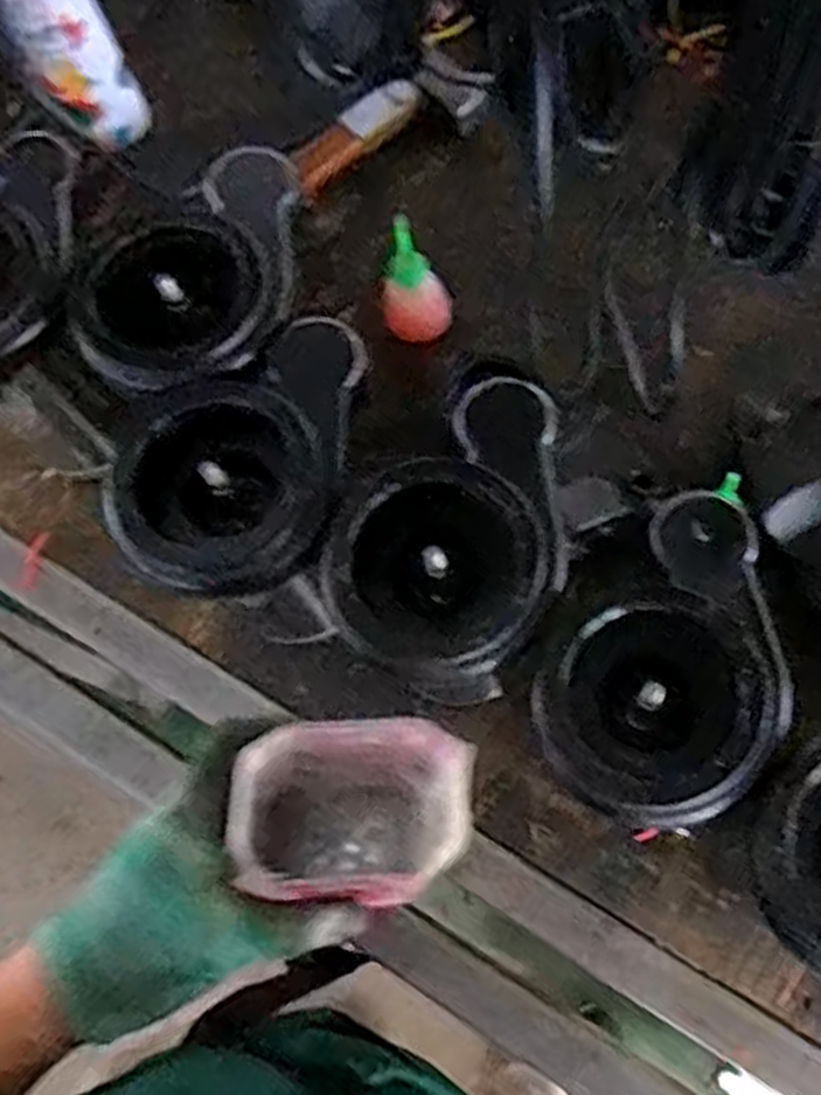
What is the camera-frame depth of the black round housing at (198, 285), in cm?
54.3
